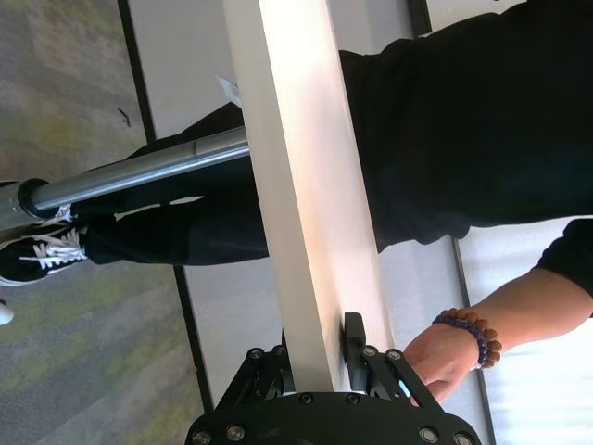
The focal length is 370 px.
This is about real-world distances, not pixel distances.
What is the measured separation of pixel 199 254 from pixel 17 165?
1.707 feet

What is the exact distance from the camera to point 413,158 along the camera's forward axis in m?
0.551

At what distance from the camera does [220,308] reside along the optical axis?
54.15 inches

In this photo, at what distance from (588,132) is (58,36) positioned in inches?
50.96

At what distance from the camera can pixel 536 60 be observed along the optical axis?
1.505ft

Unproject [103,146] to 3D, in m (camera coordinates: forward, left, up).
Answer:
(1.150, 0.612, 0.246)

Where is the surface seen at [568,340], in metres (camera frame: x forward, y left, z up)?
(1.073, -0.807, -0.345)

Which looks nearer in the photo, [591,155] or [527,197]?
[591,155]

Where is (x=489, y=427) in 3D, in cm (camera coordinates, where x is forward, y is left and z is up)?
(115.1, -61.5, -64.7)

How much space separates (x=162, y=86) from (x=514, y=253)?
1.323m

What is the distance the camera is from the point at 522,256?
1.068 m

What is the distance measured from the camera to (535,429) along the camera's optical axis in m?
1.117

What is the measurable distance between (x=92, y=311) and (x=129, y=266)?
19.9 cm

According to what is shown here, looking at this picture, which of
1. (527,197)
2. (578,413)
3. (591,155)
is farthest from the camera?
(578,413)

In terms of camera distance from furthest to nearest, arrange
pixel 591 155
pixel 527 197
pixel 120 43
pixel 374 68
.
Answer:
1. pixel 120 43
2. pixel 374 68
3. pixel 527 197
4. pixel 591 155

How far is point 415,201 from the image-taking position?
22.69 inches

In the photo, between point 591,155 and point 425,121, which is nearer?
point 591,155

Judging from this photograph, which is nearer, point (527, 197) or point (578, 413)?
point (527, 197)

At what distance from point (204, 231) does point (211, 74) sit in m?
0.796

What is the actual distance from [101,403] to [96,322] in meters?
0.216

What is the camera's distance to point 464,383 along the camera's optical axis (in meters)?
1.173

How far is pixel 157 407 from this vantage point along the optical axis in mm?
1173

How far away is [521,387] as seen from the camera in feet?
3.667
